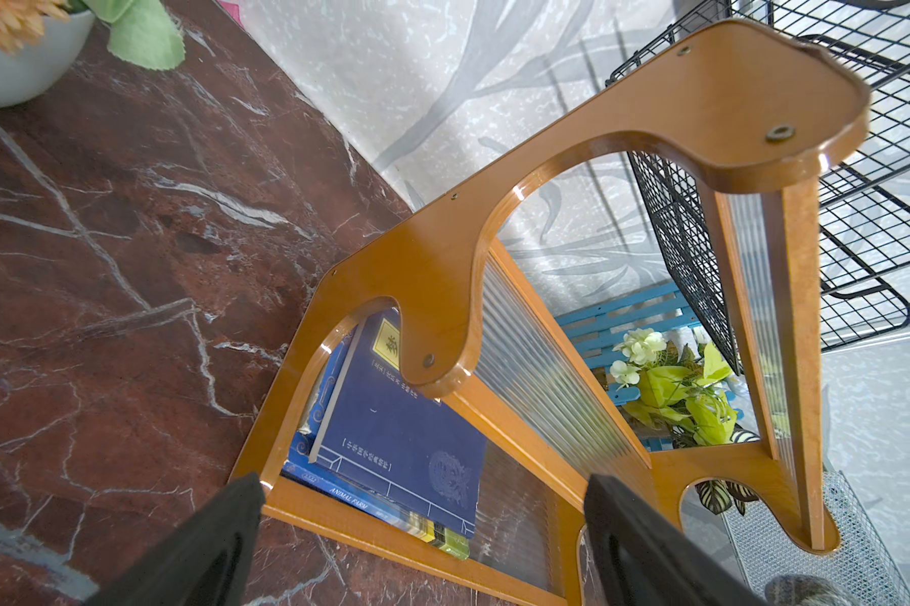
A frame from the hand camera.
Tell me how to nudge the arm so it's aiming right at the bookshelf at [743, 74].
4.9 inches right, 4.0 inches up

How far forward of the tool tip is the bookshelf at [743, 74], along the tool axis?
3.6 inches

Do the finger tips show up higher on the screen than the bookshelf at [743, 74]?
no

